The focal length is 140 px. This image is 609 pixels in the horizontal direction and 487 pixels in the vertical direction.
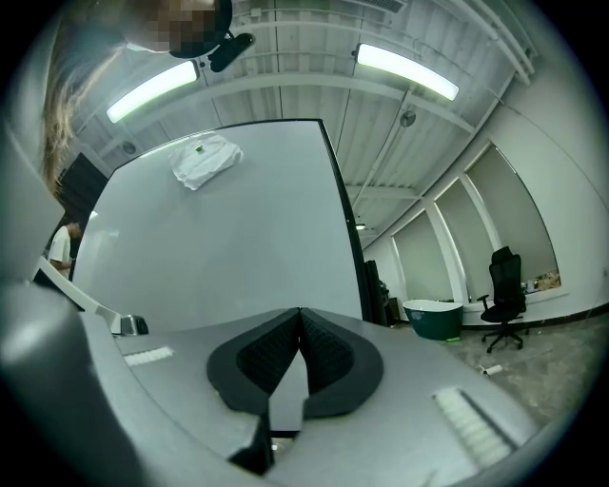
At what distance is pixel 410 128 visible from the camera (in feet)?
4.351

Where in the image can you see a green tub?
[434, 318]

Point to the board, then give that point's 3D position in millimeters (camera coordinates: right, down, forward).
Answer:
(218,247), at (-160, 15, 250)

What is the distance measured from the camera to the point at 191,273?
0.744ft

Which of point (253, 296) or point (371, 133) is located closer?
point (253, 296)

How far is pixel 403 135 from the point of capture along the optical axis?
143.2cm

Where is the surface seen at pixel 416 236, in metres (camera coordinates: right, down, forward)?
(2.583, -0.075, 2.817)

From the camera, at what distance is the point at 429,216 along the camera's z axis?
7.634 feet

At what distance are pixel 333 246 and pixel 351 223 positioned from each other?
0.224 ft

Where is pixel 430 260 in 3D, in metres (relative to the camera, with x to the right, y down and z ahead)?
(2.655, 0.429, 2.430)

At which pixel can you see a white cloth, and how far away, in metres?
[204,156], 0.352 metres

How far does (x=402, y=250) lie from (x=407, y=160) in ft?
7.722

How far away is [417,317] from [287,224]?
2869 mm

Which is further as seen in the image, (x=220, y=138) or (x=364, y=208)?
(x=364, y=208)

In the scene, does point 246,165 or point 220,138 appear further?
point 220,138

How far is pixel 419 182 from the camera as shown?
2.276 metres

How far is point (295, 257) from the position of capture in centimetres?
24.9

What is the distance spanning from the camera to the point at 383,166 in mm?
1967

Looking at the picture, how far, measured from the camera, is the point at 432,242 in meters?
2.372

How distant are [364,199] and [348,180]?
66.2 cm
